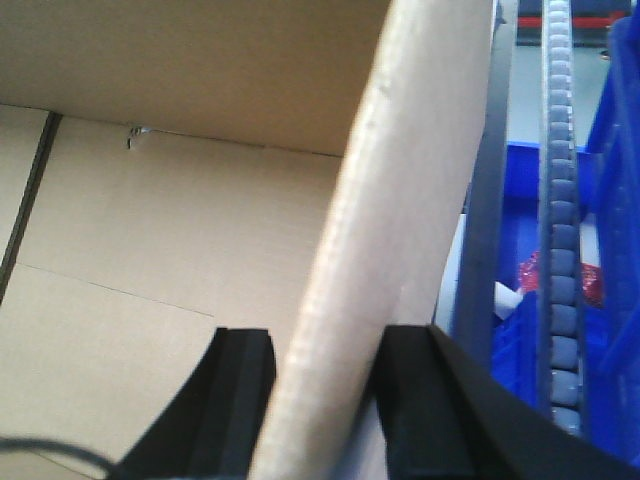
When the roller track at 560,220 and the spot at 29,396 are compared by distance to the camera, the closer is the spot at 29,396.
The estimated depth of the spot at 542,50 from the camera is 680 millimeters.
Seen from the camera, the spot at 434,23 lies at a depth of 102 millimeters.
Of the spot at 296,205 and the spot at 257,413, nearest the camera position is the spot at 257,413.
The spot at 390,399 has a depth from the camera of 91 millimeters.
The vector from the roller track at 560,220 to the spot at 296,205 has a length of 349 millimeters.
